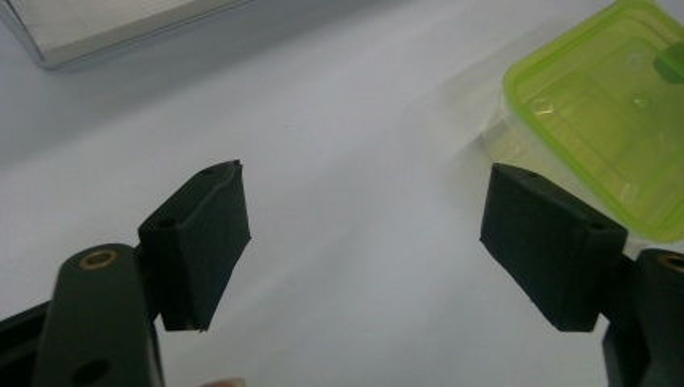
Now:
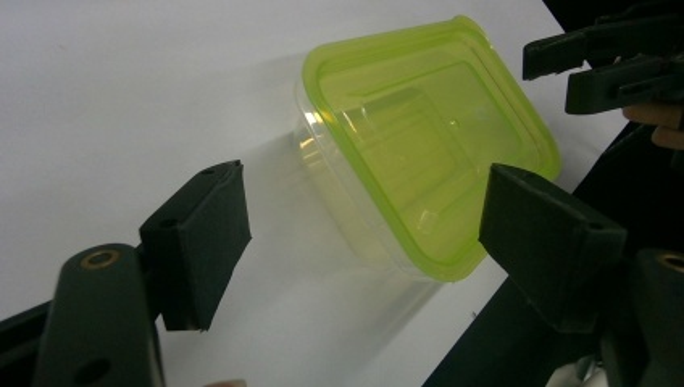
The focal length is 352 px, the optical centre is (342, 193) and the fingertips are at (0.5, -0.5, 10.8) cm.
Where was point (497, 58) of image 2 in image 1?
[672, 22]
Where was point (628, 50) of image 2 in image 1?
out of view
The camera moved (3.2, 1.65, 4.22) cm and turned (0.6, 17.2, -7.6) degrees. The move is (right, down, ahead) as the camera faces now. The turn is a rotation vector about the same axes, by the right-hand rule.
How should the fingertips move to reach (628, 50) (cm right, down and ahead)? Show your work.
Same point in image 1: out of view, so can't triangulate
Depth ≈ 22.6 cm
Right of the camera ≈ 18.6 cm
Down from the camera ≈ -9.3 cm
From the fingertips = (right, down, depth) - fingertips = (18.6, -9.3, 22.6) - (0.5, -0.5, 10.8) = (18.1, -8.8, 11.8) cm
Between the fingers? no
